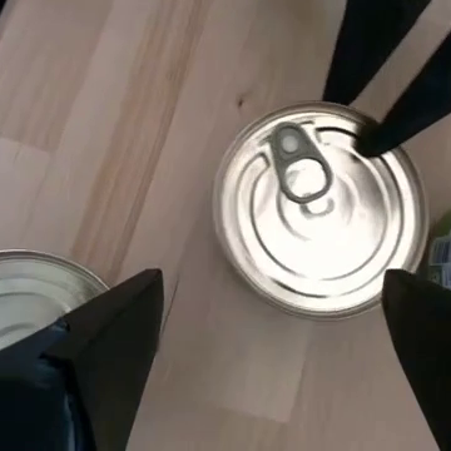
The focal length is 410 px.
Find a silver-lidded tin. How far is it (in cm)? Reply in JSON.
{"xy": [320, 214], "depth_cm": 16.4}
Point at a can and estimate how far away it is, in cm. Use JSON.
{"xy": [8, 290], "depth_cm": 14.1}
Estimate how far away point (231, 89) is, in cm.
20.8
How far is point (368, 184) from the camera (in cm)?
16.9
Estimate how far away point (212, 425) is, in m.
0.184
